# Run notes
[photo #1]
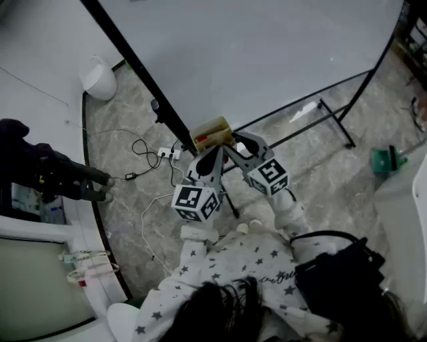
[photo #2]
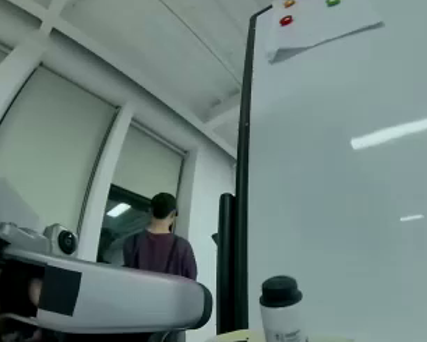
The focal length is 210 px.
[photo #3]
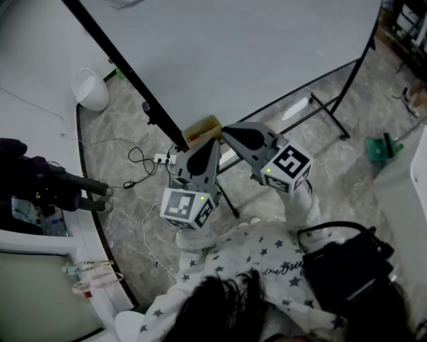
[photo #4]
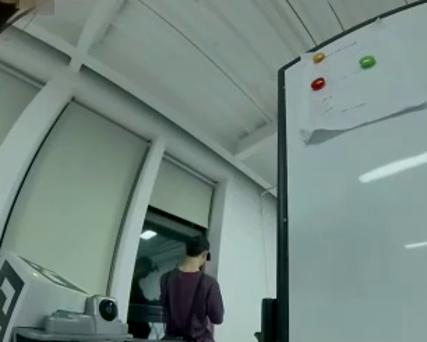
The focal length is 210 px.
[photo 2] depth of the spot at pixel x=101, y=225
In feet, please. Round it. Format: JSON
{"result_ft": 5}
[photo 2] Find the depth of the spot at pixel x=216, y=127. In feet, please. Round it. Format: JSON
{"result_ft": 7}
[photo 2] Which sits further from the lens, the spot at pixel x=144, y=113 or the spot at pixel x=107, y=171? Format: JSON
{"result": "spot at pixel x=144, y=113"}
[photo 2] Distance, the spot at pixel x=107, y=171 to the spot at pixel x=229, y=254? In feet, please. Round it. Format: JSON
{"result_ft": 5}
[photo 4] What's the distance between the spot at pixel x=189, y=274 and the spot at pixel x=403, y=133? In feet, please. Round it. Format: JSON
{"result_ft": 4}
